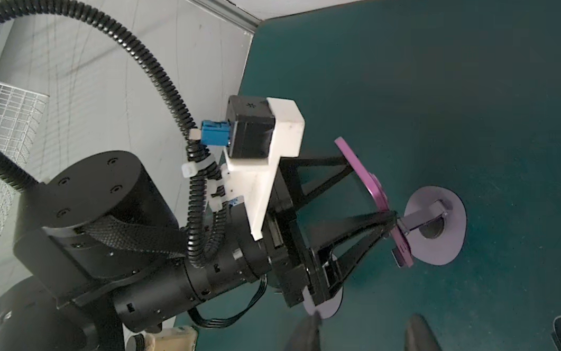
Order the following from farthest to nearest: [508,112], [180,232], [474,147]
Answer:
[474,147] → [508,112] → [180,232]

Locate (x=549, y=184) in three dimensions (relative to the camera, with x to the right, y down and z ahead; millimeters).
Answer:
(268, 10, 312)

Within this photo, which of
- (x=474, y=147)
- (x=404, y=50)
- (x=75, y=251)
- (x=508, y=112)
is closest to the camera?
(x=75, y=251)

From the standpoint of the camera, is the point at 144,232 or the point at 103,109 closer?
the point at 144,232

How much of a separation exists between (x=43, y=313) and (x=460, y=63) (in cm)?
45.2

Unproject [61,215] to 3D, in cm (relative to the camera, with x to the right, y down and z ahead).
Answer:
(-11.3, 1.8, 22.4)

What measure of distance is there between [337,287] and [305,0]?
54.5 centimetres

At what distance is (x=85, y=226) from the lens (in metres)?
0.219

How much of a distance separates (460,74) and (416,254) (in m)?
0.218

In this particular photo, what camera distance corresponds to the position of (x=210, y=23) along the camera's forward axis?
0.807m

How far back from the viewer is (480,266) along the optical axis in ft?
1.163

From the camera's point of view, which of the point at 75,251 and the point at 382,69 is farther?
the point at 382,69

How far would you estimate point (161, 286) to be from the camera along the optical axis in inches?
10.74

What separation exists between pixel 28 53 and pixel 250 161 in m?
0.592

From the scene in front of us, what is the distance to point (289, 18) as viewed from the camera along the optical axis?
75.0 cm

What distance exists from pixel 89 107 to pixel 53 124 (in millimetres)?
57

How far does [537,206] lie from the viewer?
0.318 meters

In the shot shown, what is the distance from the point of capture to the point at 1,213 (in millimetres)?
679

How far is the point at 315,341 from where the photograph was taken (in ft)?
0.326

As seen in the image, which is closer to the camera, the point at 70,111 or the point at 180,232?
the point at 180,232

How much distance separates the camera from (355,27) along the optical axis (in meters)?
0.583

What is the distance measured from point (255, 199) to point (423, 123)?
0.941 ft

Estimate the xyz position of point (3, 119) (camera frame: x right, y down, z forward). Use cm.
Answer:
(-41.1, -8.6, 64.6)
